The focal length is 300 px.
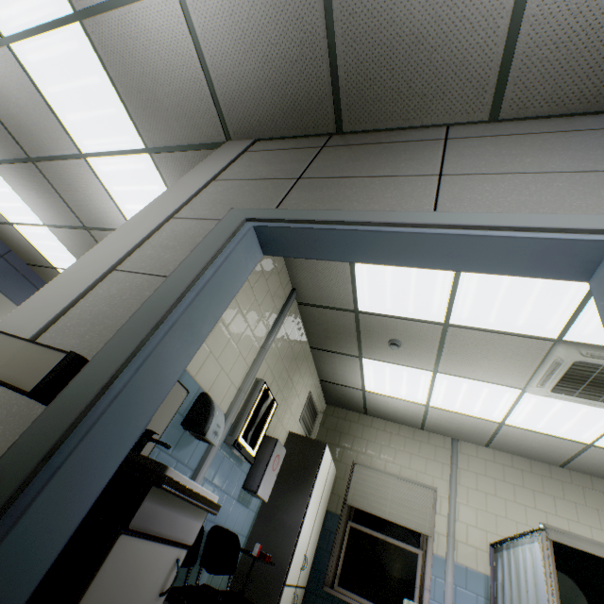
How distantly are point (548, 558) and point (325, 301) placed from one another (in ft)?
14.9

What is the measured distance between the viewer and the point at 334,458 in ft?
17.7

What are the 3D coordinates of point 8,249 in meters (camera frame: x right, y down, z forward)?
(-5.85, -1.05, 6.03)

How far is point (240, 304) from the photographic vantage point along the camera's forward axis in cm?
278

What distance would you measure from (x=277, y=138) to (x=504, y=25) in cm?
155

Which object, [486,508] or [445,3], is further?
[486,508]

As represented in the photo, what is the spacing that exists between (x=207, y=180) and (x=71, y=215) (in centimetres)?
355

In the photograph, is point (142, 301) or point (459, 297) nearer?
point (142, 301)

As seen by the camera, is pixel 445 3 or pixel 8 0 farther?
pixel 8 0

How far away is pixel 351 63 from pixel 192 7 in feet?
3.78

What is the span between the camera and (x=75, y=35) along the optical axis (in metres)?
2.45

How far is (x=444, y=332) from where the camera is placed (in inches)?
135

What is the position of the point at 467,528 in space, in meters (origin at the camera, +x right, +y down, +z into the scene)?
(2.41, 3.30, 4.39)

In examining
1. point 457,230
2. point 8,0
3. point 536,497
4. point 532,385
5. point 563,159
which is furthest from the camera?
point 536,497

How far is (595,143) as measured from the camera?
1515 mm

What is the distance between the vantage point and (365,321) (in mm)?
3771

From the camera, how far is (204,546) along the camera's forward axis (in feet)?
8.20

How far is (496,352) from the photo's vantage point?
3361 mm

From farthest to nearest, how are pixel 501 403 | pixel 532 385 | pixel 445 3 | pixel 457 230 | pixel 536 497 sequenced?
1. pixel 536 497
2. pixel 501 403
3. pixel 532 385
4. pixel 445 3
5. pixel 457 230

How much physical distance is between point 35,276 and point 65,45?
568cm

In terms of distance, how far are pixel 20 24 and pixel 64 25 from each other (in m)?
0.48

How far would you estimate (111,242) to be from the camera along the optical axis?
1.72 m

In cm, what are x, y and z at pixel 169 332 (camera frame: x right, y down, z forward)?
(-51, 12, 116)
